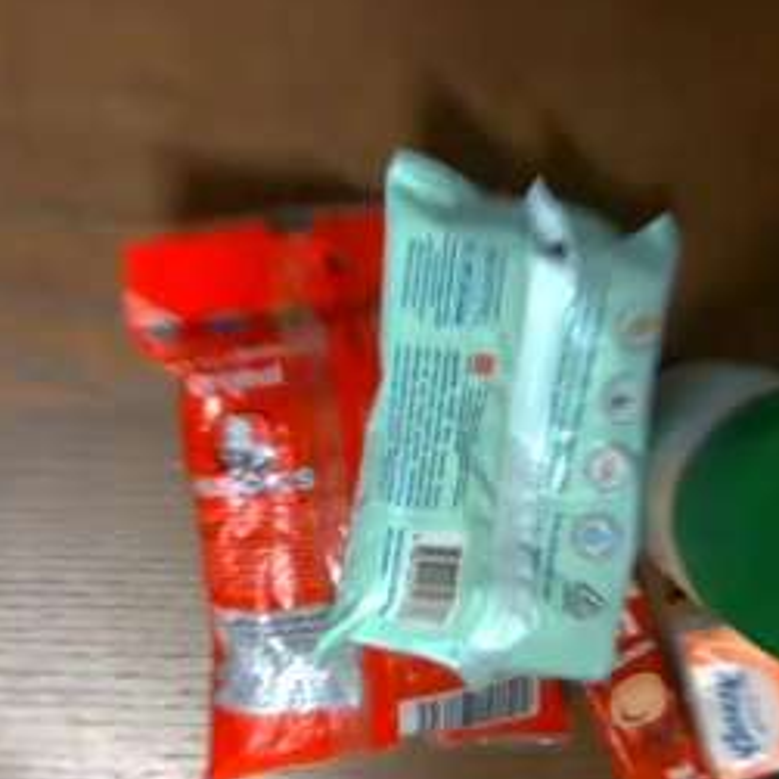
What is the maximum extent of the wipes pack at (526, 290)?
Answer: About 5.1 inches.
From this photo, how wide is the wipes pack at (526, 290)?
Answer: About 2.8 inches.
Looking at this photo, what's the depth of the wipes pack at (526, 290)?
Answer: About 10.2 inches.
